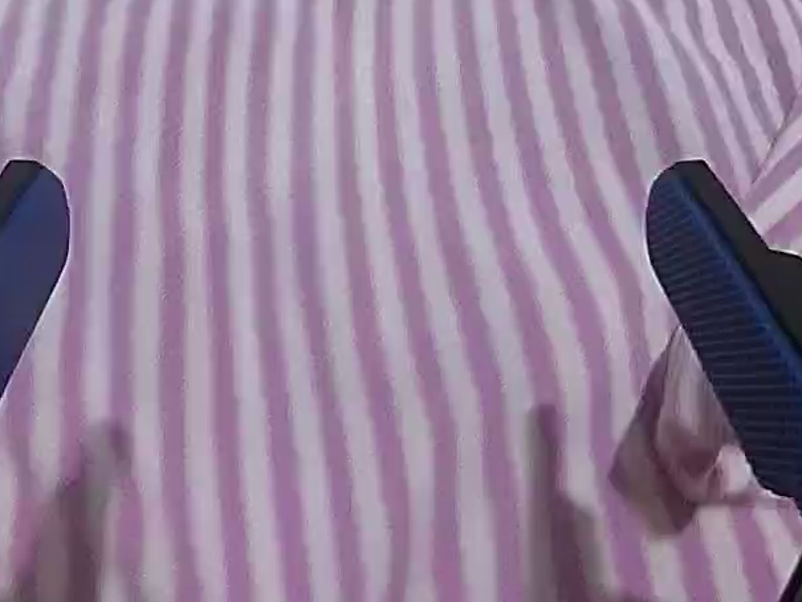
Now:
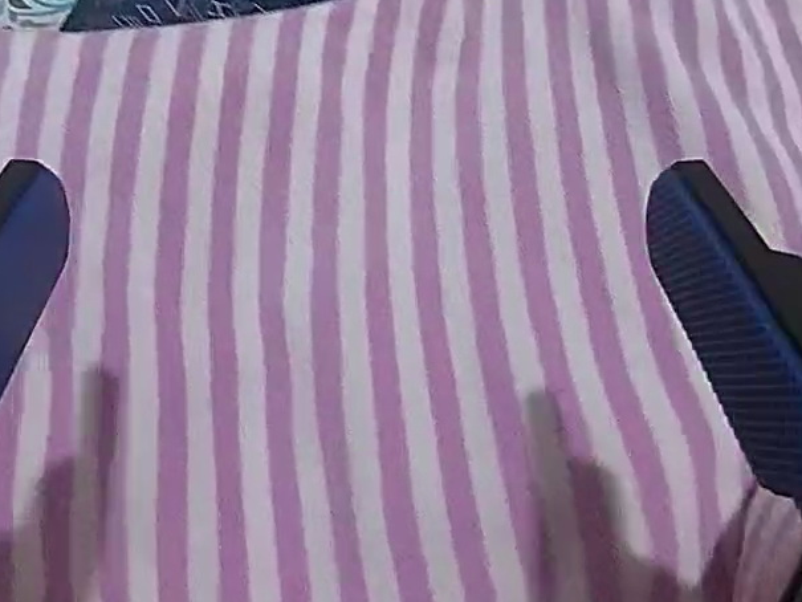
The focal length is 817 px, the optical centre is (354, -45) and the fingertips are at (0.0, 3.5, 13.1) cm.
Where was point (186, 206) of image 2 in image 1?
[183, 107]
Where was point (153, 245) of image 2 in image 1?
[156, 141]
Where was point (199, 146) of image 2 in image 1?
[193, 57]
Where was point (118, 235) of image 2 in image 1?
[127, 128]
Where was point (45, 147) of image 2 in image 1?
[64, 58]
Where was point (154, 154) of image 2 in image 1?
[156, 63]
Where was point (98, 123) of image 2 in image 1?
[108, 37]
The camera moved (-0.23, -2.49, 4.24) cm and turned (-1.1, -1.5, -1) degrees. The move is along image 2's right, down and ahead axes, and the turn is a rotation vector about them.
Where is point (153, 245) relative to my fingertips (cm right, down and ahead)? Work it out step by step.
In image 1: (156, 141)
Lens distortion: too large to triangulate
Estimated depth ≈ 18.3 cm
Right of the camera ≈ -4.8 cm
Down from the camera ≈ 7.0 cm
Offset = (right, down, depth) − fingertips = (-4.8, 7.0, 18.3) − (0.0, 3.5, 13.1) = (-4.8, 3.5, 5.2) cm
Between the fingers? no
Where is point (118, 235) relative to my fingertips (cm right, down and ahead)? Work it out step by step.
In image 1: (127, 128)
Lens distortion: too large to triangulate
Estimated depth ≈ 18.3 cm
Right of the camera ≈ -5.7 cm
Down from the camera ≈ 6.7 cm
Offset = (right, down, depth) − fingertips = (-5.7, 6.7, 18.3) − (0.0, 3.5, 13.1) = (-5.7, 3.2, 5.2) cm
Between the fingers? no
